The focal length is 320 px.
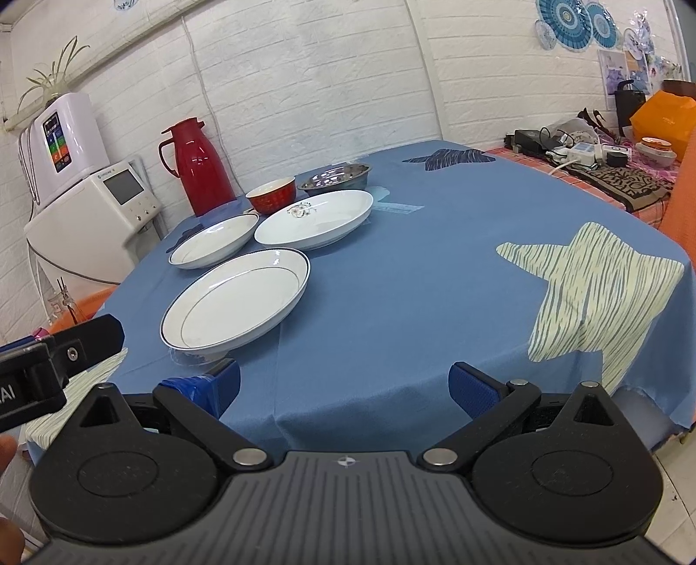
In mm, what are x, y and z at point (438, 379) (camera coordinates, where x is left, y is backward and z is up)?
(-61, -208, -65)

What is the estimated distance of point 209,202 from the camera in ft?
2.823

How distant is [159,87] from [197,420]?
110.5 cm

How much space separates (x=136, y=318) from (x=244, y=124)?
2.322ft

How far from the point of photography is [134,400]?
7.4cm

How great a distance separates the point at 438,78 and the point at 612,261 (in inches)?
34.66

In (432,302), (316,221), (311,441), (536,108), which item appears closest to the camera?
(311,441)

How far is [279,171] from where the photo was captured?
95.8 cm

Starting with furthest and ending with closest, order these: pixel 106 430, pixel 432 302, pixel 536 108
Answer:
pixel 536 108, pixel 432 302, pixel 106 430

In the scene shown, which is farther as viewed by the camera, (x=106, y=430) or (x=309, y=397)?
(x=309, y=397)

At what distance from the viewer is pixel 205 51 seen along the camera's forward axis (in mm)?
733

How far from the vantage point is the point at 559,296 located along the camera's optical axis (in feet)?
0.748

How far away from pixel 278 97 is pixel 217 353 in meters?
0.845

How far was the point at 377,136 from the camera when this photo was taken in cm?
93.7

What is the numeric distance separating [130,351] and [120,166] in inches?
30.47

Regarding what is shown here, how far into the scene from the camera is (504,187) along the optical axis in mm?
453

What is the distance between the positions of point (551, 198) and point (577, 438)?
43.7 centimetres

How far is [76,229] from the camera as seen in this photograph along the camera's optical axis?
0.702 m

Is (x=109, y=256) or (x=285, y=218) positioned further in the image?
(x=109, y=256)

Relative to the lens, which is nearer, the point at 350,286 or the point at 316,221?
the point at 350,286

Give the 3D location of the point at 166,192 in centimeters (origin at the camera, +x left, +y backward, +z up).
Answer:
(60.4, -93.2, 30.5)

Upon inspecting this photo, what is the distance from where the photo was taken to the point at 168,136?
2.772 ft

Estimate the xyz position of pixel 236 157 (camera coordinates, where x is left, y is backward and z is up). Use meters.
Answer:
(0.348, -0.919, 0.393)
